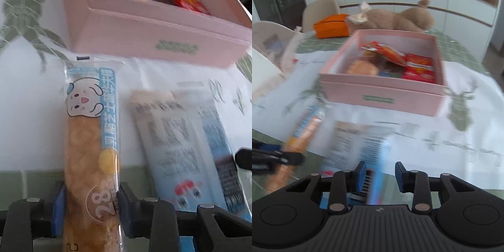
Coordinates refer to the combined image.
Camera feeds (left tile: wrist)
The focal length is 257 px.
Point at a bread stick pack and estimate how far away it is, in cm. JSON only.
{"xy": [92, 141], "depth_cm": 14.4}
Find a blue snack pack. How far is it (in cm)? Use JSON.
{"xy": [188, 148], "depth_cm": 18.6}
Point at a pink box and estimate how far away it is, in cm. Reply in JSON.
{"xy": [143, 35], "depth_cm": 20.7}
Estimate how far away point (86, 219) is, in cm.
13.1
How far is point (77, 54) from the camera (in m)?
0.22
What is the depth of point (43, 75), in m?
0.20
